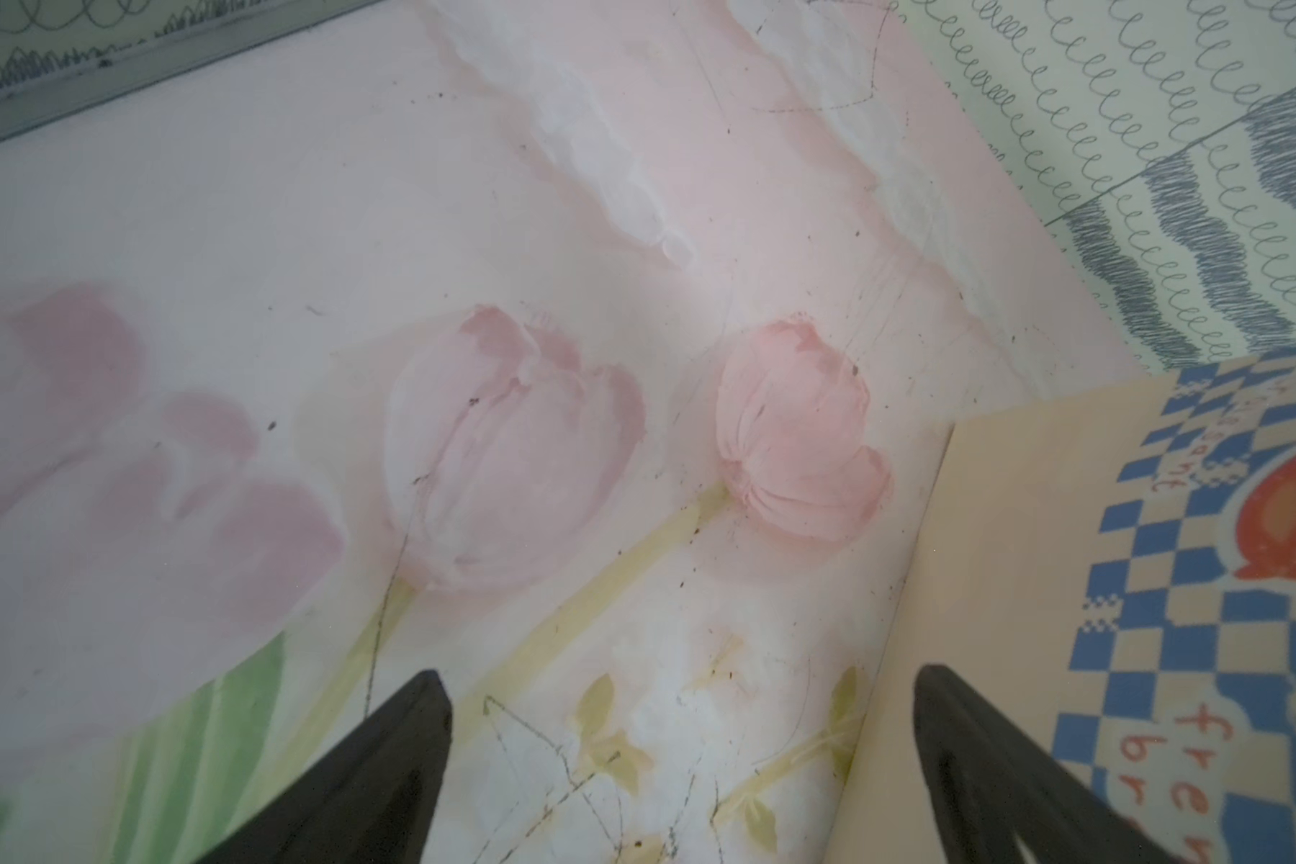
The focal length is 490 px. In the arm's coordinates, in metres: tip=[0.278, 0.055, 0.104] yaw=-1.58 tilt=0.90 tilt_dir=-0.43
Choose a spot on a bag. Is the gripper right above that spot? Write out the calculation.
Bag: pixel (1197, 598)
Spot straight below the gripper: (569, 653)
Offset right in the image ≈ 0.125 m
Offset up in the image ≈ 0.016 m
Image right, in the arm's axes = (cos(yaw), sin(yaw)) = (cos(-1.58), sin(-1.58)) = (-0.009, -1.000)
Image up, in the arm's axes = (-sin(yaw), cos(yaw)) = (1.000, -0.009)
Move = offset right · image right + offset up · image up = 0.125 · (-0.009, -1.000) + 0.016 · (1.000, -0.009) = (0.015, -0.125) m
Goal = tip + move = (0.278, 0.055) + (0.015, -0.125) = (0.293, -0.070) m
Distance to move = √(0.015² + (-0.125)²) = 0.126 m
Lined up (within 0.02 m)? 0.126 ≥ 0.02, so no
